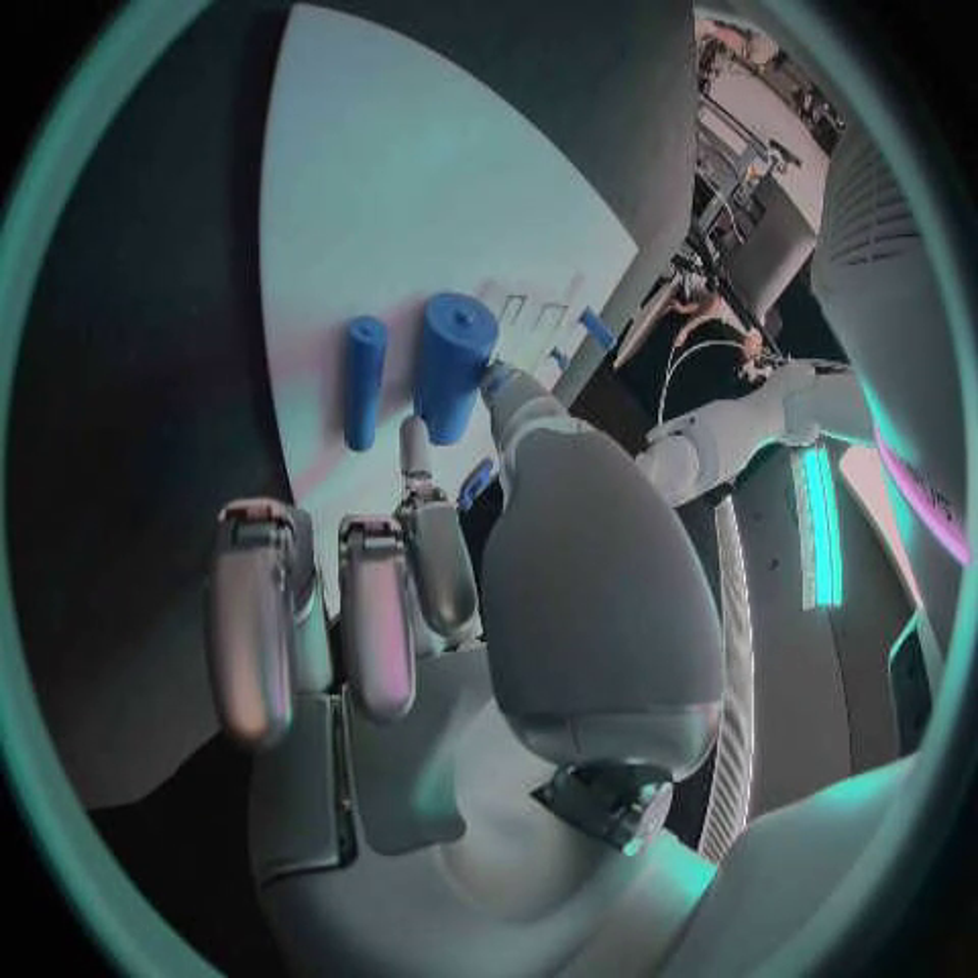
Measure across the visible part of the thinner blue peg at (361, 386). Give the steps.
Physical span: about 5.0 cm
Opposite edges: (357, 451), (367, 317)
Span in the image = sqrt((367 - 357)^2 + (451 - 317)^2) = 134 px
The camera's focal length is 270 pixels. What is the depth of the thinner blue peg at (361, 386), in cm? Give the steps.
Distance from the camera = focal length * physical span / span in the image = 270 * 5.0 / 134 = 10.1 cm
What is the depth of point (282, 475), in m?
0.107
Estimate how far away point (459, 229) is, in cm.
9.2
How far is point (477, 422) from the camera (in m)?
0.252
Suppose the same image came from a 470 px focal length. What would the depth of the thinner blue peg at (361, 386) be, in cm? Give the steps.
Distance from the camera = focal length * physical span / span in the image = 470 * 5.0 / 134 = 17.5 cm
